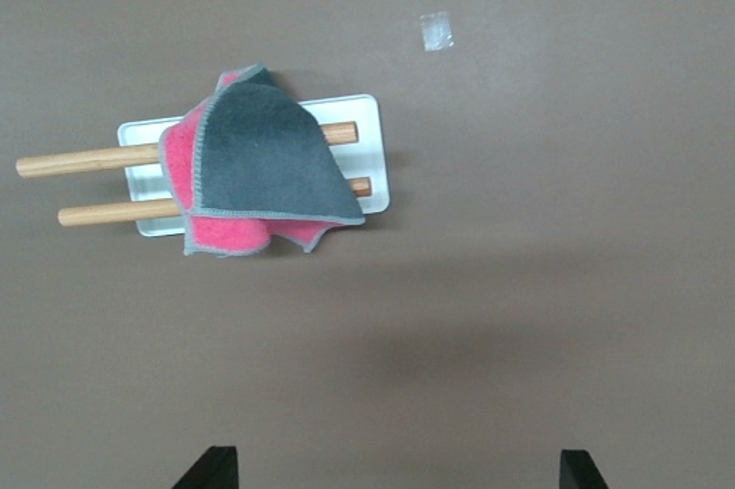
1. How far left or right of the fingertips is the cloth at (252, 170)?
left: 113 millimeters
2. How far away from the viewer does the cloth sit?
roughly 363 millimeters
3. wrist camera vertical offset from the tool axis to the cloth
up: 99 millimeters
